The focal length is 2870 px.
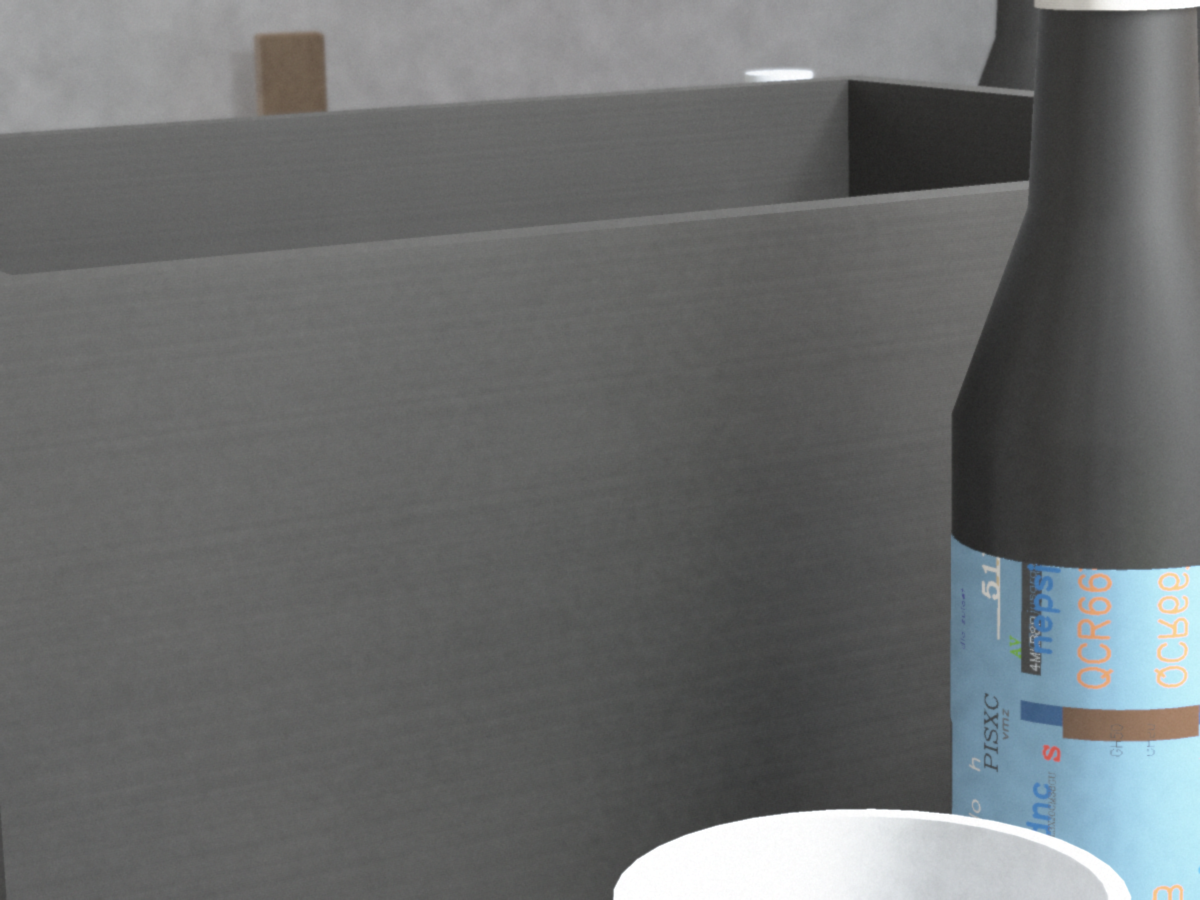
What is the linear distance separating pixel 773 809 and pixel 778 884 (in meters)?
0.157

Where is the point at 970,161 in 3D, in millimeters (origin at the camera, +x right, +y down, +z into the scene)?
(115, -89, 889)

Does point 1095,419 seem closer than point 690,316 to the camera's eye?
Yes

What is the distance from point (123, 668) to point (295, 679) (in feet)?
0.117

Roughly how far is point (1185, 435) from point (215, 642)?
185mm

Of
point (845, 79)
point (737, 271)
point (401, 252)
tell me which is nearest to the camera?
point (401, 252)

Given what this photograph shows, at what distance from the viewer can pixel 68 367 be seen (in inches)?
20.58

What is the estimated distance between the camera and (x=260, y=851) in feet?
1.832

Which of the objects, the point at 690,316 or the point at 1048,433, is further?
the point at 690,316

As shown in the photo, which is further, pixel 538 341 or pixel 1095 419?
pixel 538 341

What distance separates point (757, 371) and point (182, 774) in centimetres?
14.6

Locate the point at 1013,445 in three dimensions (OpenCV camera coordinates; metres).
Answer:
(0.075, -0.001, 0.521)

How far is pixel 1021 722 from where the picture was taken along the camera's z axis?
530 millimetres

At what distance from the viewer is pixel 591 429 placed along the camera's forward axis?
58.0cm

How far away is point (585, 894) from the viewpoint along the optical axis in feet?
1.961

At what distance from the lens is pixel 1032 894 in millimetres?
450

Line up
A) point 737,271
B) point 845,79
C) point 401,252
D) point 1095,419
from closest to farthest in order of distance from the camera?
1. point 1095,419
2. point 401,252
3. point 737,271
4. point 845,79

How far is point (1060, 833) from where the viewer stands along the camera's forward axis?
0.529 m

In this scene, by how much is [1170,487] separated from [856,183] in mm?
442

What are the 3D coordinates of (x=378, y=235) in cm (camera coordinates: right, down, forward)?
(-6.7, -6.5, 86.7)

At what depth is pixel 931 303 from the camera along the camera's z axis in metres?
0.617

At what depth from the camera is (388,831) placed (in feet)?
1.876

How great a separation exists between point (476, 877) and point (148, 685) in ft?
0.279
